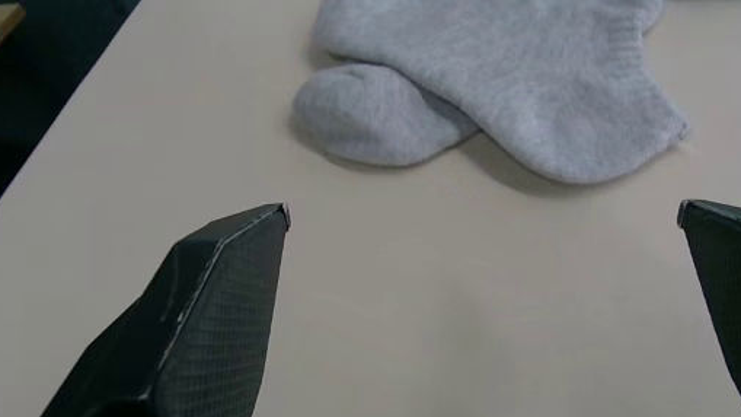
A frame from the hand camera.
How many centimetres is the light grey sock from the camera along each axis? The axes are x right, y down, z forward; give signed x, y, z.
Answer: (-2.0, -2.2, 21.7)
